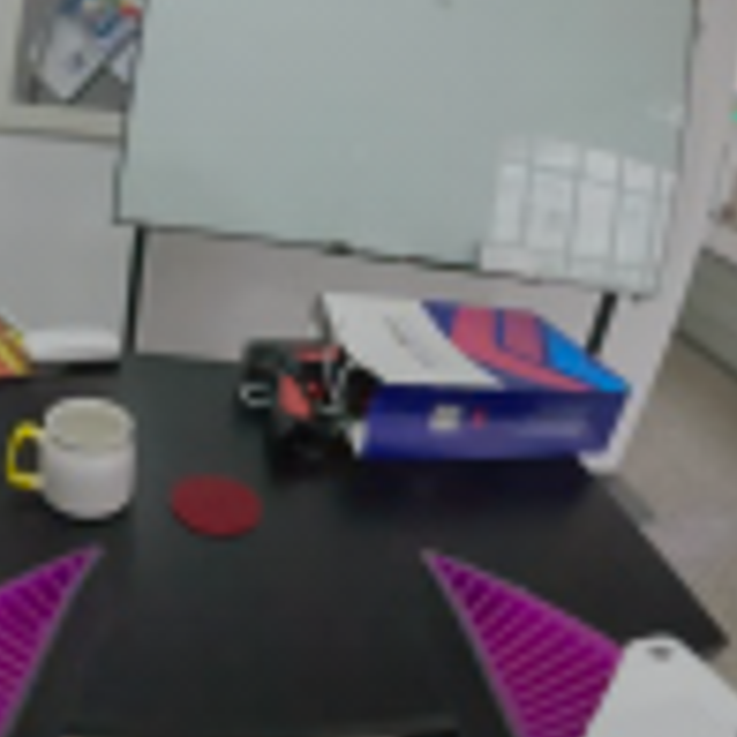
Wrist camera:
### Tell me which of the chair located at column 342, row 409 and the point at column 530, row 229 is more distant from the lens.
Chair not visible

### Taking the point at column 545, row 289 as the closer one, how much farther is the point at column 725, row 282?
266.8 centimeters

### Point to the dark table, then give the depth in cm.
column 327, row 605, 55.3 centimeters

### Does this frame include the colourful box? Write 1 for yes and 0 for no.
1

### Seen from the camera, which is farther off, the point at column 357, row 424 or the point at column 357, row 71?
The point at column 357, row 71

### Point to the whiteboard, then give the depth in cm.
column 402, row 26, 109.5 centimeters

### At which pixel can you see a white mug, and how far away, in cm?
column 78, row 454, 52.6 centimeters

